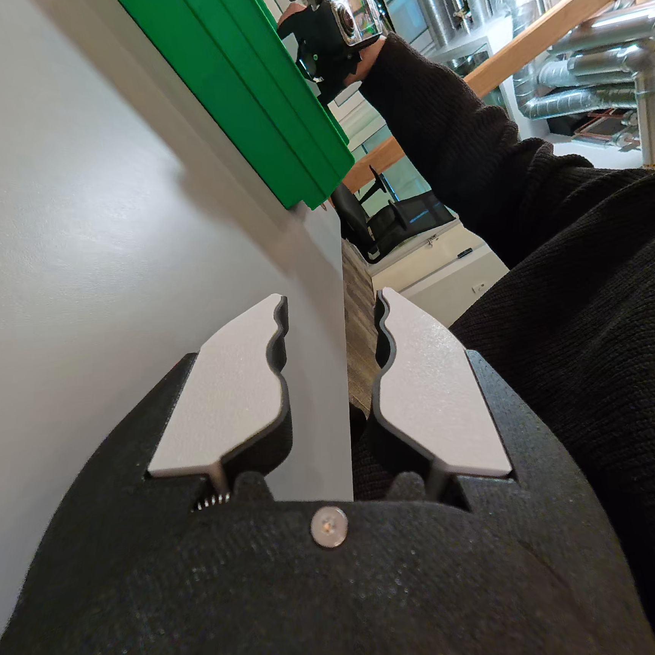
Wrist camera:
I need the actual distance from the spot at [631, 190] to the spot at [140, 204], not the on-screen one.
0.413 m
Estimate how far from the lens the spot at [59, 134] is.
0.151 m
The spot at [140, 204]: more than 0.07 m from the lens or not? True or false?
True
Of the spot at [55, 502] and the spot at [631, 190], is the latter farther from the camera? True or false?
True
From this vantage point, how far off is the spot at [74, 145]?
0.155 m
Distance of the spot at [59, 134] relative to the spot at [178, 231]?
0.066 m
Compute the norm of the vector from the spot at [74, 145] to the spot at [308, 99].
0.230 m
